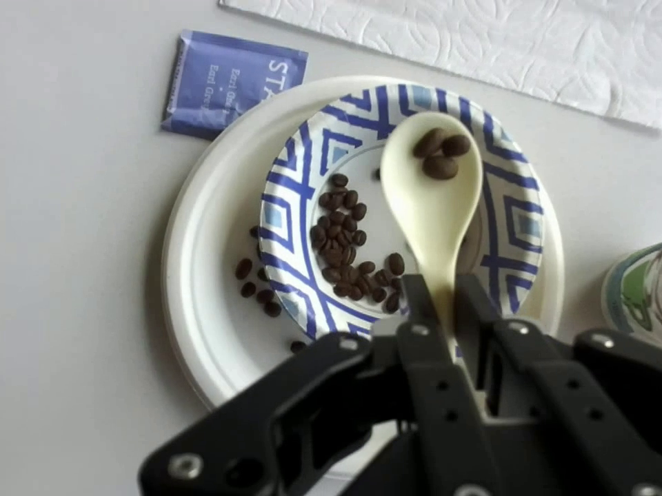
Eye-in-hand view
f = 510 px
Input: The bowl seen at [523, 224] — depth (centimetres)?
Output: Approx. 25.7 centimetres.
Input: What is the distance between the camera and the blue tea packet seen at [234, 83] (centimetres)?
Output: Approx. 30.0 centimetres.
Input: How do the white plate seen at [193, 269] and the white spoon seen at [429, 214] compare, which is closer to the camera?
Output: The white spoon.
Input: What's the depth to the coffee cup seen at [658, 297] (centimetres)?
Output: Approx. 22.2 centimetres.
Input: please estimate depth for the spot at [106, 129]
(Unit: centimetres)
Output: Approx. 30.9 centimetres.
